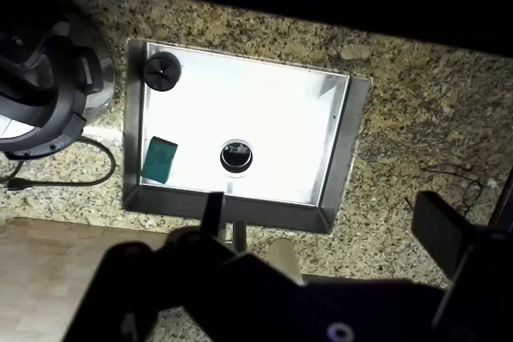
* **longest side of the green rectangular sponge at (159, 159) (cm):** 12.0
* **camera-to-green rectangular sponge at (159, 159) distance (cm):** 94.6
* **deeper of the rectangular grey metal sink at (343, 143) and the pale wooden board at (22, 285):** rectangular grey metal sink
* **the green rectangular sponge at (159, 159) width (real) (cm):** 7.0
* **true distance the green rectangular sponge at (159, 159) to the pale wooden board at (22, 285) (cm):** 41.9
